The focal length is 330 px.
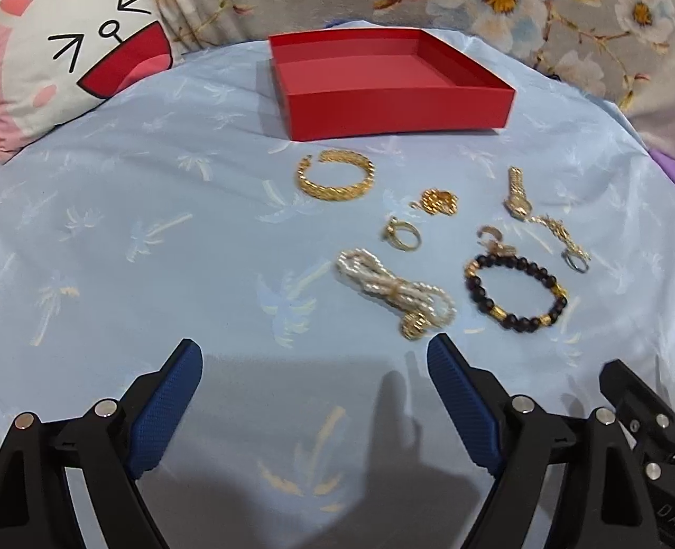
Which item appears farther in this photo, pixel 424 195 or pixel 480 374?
pixel 424 195

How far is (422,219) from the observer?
0.21 meters

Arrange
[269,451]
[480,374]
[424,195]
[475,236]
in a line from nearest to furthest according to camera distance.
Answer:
[480,374] < [269,451] < [475,236] < [424,195]

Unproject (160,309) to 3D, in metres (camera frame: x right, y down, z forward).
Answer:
(-0.093, 0.020, 0.154)

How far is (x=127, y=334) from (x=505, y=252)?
0.751 feet

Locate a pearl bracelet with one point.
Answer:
(390, 287)

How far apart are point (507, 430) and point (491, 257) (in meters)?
0.14

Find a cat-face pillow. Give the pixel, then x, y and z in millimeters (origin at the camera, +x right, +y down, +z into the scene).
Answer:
(74, 49), at (-384, -325, 268)

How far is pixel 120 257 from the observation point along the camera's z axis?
0.17 metres

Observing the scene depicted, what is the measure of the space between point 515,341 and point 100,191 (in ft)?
1.05

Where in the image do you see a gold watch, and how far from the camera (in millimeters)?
(516, 194), 233 millimeters

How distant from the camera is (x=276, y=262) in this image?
180 mm

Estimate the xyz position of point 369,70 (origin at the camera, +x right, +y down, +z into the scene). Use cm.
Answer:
(4.9, -28.1, 38.5)

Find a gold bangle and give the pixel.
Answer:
(335, 176)

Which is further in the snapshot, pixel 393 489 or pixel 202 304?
pixel 202 304

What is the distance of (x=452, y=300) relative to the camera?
170 millimetres

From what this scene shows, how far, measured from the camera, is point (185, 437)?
11.5 centimetres

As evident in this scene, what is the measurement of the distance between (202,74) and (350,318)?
1.375ft

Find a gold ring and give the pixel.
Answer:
(400, 234)

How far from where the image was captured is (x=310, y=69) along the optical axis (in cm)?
38.5

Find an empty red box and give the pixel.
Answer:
[385,83]

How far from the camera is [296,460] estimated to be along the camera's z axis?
0.378 feet

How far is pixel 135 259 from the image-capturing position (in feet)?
0.57
